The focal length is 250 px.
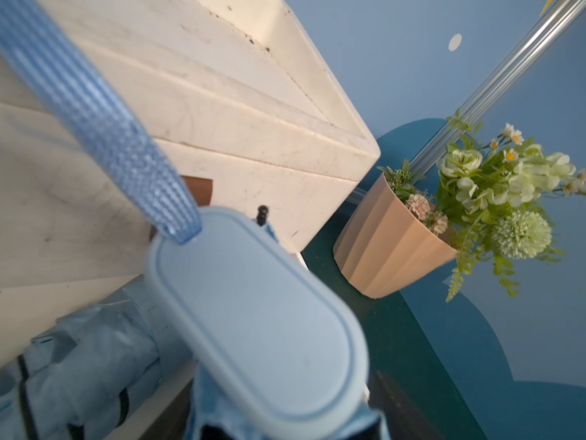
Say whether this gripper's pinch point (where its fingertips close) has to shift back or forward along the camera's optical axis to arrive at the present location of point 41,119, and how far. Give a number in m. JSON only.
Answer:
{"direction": "back", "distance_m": 0.026}

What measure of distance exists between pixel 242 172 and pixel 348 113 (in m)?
0.108

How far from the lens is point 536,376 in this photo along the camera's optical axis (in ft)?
1.365

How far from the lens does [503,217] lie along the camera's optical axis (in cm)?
33.6

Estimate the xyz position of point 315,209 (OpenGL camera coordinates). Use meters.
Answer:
(0.016, 0.006, -0.169)

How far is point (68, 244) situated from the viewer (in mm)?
97

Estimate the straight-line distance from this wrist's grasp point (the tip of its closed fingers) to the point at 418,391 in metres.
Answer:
0.404

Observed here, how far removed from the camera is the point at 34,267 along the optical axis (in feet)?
0.318

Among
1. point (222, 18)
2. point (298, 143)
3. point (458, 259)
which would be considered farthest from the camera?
point (458, 259)

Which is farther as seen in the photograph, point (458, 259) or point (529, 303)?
point (529, 303)

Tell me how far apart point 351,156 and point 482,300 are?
52.3 centimetres

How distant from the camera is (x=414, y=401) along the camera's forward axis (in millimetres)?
363

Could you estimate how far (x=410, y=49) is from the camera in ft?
1.472

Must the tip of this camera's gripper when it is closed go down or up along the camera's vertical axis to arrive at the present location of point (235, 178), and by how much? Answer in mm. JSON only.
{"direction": "up", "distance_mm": 73}

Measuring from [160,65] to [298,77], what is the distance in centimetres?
16.7

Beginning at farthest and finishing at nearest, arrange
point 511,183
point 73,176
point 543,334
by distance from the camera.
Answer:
point 543,334 > point 511,183 > point 73,176

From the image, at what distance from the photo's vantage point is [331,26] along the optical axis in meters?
0.391

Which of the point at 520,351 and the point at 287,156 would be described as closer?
the point at 287,156

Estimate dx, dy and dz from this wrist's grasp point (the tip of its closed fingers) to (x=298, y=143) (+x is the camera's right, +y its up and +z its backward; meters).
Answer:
(0.003, 0.089, -0.024)

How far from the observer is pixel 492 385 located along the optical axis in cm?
45.6

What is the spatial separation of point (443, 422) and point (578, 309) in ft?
0.925

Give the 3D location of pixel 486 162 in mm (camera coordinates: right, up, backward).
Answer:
(279, 76, -360)

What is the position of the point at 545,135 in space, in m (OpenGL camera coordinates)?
(0.465, 0.145, -0.464)

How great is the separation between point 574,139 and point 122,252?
2.189ft

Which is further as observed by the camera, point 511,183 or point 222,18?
point 511,183

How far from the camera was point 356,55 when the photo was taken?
1.410 feet

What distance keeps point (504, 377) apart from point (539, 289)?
168 millimetres
